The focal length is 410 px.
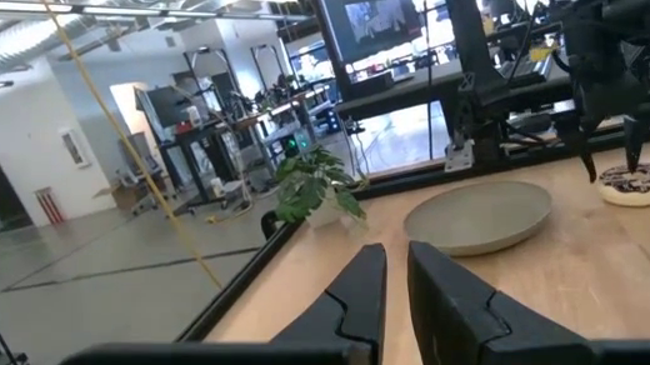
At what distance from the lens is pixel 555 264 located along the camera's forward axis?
40.1 centimetres

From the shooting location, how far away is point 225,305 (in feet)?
1.840

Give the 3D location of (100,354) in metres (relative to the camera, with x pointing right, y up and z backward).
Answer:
(-0.019, -0.015, -0.036)

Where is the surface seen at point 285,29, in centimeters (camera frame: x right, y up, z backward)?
(-46.4, 183.6, -488.7)

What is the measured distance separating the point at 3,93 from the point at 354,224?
19.200 ft

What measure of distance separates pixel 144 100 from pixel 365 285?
15.546 feet

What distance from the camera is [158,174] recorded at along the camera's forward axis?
467.1cm

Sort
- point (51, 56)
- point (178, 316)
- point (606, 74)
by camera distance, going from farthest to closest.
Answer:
point (51, 56) → point (178, 316) → point (606, 74)

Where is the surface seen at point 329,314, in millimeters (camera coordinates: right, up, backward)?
(1, -22, -66)

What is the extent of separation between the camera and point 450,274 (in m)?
0.081

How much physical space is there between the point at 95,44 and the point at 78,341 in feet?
11.734

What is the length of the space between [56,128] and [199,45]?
2.001 m

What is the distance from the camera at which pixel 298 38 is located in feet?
16.070

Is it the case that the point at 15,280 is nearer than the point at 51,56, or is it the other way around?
the point at 15,280

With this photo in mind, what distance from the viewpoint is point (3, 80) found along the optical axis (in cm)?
494.4

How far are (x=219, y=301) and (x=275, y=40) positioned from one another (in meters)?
4.932

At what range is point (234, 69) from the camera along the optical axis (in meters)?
4.963

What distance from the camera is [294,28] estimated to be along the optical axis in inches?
192.40

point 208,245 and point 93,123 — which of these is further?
point 93,123

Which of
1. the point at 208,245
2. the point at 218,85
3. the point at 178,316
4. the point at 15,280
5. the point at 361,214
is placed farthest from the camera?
the point at 218,85

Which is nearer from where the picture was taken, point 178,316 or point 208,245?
point 178,316

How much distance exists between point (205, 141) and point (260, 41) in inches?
63.18

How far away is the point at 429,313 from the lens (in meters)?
0.082
